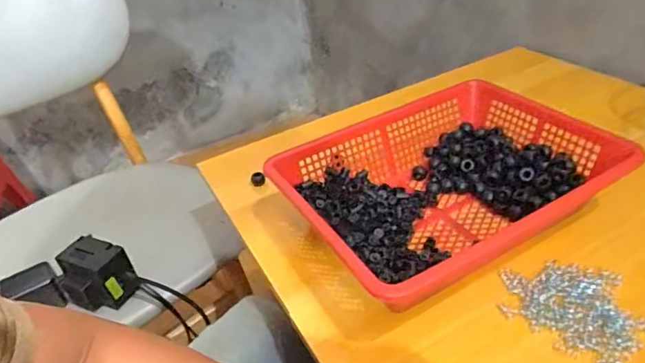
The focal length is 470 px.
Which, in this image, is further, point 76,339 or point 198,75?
point 198,75

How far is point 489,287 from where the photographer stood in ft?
1.330

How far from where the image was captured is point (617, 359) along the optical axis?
0.336 meters

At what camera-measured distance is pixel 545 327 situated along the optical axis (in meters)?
0.365

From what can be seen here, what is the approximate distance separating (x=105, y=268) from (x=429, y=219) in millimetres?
378

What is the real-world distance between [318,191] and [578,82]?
0.448m

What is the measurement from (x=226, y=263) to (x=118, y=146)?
0.963 meters

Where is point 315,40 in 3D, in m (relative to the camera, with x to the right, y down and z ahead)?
(-0.022, -0.463, 1.538)

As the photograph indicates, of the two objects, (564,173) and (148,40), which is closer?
(564,173)

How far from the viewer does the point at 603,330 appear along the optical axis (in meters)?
0.353

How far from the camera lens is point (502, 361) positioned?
35.1 centimetres

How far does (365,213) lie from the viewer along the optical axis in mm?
473

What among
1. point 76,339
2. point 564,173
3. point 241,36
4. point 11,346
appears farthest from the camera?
point 241,36

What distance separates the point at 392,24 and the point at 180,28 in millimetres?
619

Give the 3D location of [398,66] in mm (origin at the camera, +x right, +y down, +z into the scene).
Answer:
(221, -337, 1363)

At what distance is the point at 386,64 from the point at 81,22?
0.859 m

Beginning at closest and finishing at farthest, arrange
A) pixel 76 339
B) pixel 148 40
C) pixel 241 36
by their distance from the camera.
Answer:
pixel 76 339, pixel 148 40, pixel 241 36

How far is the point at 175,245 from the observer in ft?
2.229

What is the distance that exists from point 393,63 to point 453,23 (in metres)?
0.267

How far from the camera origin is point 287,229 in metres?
0.505

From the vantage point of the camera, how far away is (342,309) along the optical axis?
0.411 m

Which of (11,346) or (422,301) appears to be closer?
(11,346)

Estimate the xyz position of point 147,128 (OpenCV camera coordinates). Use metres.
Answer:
(-0.565, -0.169, 1.517)
